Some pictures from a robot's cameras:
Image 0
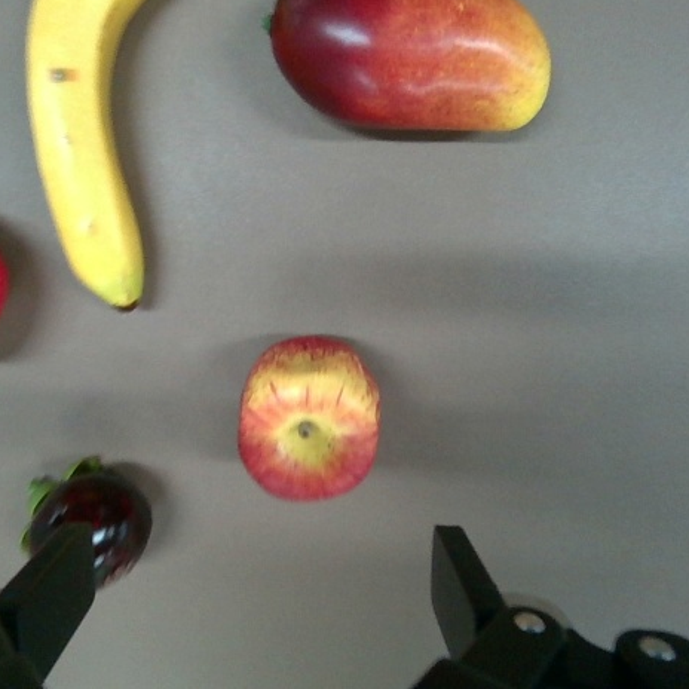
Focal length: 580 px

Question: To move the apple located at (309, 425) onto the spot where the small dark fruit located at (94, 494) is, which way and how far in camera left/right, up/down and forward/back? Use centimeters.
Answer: left by 10.7, down by 4.1, forward by 3.8

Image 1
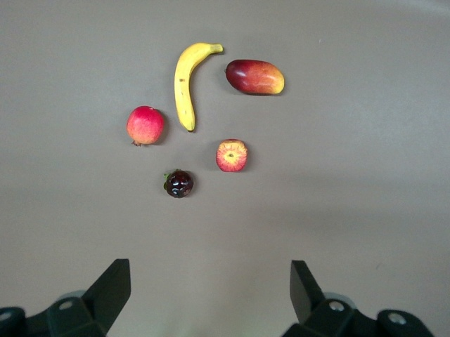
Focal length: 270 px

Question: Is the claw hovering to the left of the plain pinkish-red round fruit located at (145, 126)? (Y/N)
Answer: N

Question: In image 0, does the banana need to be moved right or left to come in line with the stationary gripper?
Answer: right

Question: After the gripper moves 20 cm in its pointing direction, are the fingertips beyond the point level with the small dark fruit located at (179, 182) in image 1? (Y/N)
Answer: N

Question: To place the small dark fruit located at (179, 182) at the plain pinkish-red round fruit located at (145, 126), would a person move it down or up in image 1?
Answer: up

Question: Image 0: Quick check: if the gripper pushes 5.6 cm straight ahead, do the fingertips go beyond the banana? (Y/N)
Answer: N

